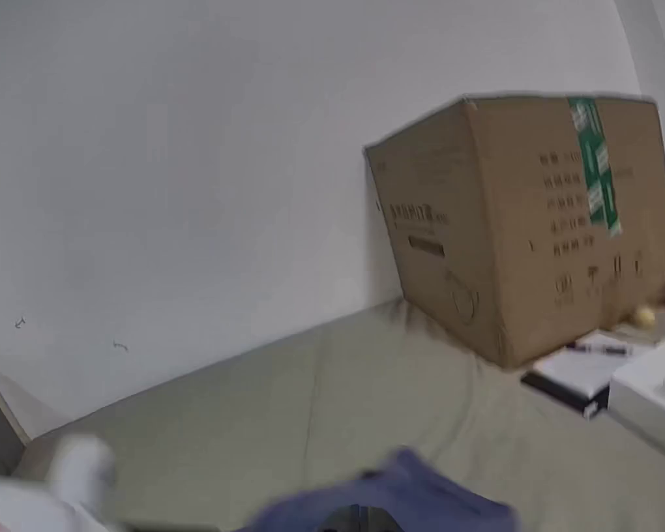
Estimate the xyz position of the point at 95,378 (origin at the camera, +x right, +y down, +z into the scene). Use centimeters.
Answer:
(-81.1, 33.2, 105.6)

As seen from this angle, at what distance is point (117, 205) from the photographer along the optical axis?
1.010 meters

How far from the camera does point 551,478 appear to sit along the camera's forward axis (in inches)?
13.91

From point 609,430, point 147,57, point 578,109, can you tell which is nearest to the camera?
point 609,430

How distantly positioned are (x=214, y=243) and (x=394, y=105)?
698 millimetres

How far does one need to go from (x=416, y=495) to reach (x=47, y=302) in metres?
1.219

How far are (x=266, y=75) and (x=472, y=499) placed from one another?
3.790 ft

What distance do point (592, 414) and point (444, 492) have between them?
0.268m

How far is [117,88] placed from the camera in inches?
37.61

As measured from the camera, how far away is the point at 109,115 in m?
0.964

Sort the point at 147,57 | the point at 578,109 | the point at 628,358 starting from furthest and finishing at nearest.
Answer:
the point at 147,57, the point at 578,109, the point at 628,358

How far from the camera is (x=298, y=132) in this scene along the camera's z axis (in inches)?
42.78

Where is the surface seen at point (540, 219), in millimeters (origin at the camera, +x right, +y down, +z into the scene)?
(353, -96, 578)

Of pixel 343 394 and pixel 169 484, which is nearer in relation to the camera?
pixel 169 484

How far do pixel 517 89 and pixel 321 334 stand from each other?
1.129 meters

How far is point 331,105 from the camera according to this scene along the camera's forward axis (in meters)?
1.091

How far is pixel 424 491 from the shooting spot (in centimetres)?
39.0

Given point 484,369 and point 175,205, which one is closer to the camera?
point 484,369

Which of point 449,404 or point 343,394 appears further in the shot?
point 343,394

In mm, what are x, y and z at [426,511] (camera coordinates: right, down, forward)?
(111, 285, 359)

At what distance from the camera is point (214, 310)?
3.646ft

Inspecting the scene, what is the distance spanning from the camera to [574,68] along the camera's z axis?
1215 mm

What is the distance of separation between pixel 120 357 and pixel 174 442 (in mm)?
511
